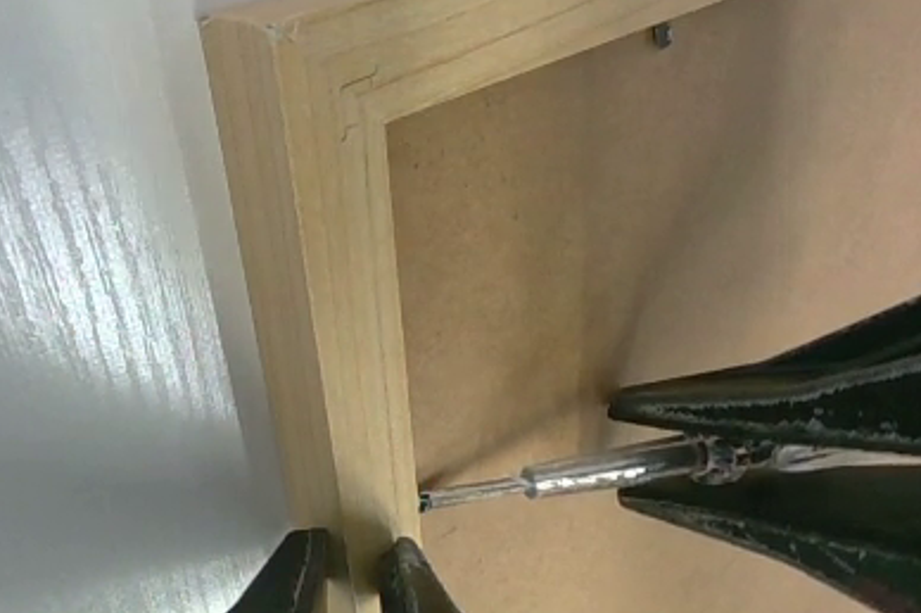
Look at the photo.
> need to line the fingers up with the brown backing @ <858, 131>, which way, left or right? Answer in JSON.
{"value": "right"}
> if the hand moves 70 mm straight ahead, does it still fall short of the brown backing @ <858, 131>
Answer in JSON.
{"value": true}
